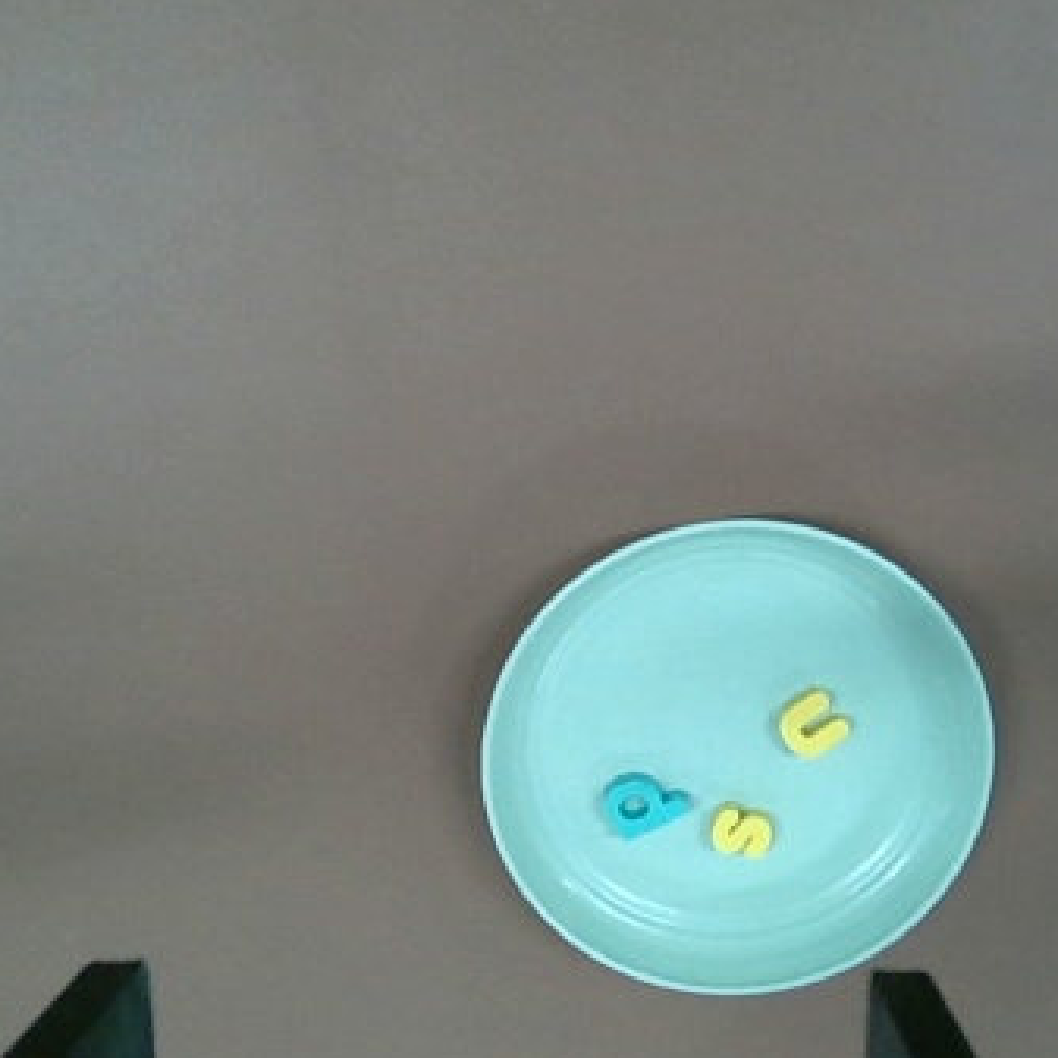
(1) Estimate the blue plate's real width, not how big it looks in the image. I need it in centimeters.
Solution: 19.6 centimeters
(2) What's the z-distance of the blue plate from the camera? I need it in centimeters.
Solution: 48.0 centimeters
